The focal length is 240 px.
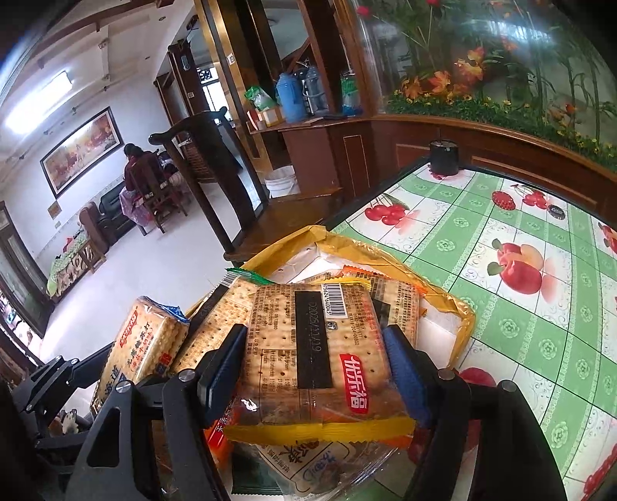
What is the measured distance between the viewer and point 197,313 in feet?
0.464

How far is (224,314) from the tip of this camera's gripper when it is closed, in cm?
6.0

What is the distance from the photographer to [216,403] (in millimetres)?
69

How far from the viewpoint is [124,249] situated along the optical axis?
265.4 cm

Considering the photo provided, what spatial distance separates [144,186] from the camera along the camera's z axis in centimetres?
221.9

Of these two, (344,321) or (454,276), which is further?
(454,276)

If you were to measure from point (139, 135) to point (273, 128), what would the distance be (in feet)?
12.142

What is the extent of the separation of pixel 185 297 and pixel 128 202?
75.29 inches

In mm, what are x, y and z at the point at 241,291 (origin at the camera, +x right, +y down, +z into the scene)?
(-50, 18, 157)

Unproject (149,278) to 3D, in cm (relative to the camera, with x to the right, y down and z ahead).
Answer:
(-158.8, 12.3, 187.3)

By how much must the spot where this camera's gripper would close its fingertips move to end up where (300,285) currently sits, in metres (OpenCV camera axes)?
(-0.010, -0.025, 0.011)

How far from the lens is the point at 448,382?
6.7cm

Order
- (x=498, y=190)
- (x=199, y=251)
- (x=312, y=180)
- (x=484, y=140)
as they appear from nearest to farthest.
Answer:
(x=498, y=190) < (x=484, y=140) < (x=312, y=180) < (x=199, y=251)

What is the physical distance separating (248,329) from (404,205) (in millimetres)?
295

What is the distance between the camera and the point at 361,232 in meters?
0.296

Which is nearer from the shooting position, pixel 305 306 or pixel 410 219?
pixel 305 306

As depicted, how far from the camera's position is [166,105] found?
300.4 centimetres

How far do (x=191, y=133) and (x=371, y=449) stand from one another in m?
0.911

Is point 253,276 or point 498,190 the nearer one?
point 253,276

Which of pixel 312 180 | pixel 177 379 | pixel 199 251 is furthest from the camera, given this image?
pixel 199 251

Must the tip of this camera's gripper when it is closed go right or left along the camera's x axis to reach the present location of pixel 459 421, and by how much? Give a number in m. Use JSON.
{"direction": "right", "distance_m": 0.042}

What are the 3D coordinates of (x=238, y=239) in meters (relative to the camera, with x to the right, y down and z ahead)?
(-0.296, -0.100, 0.890)

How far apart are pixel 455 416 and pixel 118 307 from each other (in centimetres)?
253.8

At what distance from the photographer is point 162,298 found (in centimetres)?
158.8

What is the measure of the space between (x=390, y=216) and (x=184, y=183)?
10.578ft

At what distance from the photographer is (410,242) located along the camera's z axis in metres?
0.264

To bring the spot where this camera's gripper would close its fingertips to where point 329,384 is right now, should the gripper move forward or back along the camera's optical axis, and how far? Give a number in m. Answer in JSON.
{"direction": "back", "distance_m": 0.038}
